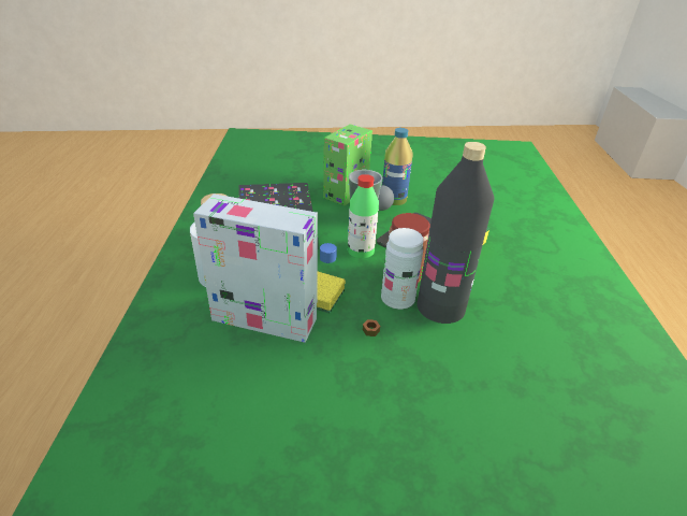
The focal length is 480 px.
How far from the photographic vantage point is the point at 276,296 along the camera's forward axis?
753 millimetres

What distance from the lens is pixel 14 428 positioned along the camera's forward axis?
163.1 cm

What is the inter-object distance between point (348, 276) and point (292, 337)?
0.639 ft

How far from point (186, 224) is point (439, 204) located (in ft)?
1.952

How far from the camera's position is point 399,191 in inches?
45.08

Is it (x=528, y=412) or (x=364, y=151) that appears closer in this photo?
(x=528, y=412)

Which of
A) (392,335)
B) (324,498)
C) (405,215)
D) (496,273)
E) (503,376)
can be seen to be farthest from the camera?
(496,273)

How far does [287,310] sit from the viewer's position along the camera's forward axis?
2.508ft

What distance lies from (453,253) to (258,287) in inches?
12.19

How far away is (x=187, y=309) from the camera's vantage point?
0.851m

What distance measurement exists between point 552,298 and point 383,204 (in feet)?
1.349

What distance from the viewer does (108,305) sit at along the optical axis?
6.968ft

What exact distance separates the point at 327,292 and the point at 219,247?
0.721ft

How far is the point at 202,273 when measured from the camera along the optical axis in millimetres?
883

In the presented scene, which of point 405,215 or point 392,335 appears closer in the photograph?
point 392,335

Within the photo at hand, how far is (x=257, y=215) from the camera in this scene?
2.305 ft

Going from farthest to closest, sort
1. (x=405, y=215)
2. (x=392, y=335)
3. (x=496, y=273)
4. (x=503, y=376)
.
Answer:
(x=496, y=273), (x=405, y=215), (x=392, y=335), (x=503, y=376)

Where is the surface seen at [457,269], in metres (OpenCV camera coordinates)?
(0.183, 0.018, 0.774)

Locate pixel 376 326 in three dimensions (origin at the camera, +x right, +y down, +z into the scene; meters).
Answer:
(0.056, 0.116, 0.820)

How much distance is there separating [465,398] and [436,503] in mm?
171

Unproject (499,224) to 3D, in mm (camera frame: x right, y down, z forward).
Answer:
(360, -78, 1116)

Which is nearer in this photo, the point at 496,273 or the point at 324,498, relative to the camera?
the point at 324,498

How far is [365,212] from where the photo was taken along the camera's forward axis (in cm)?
92.5
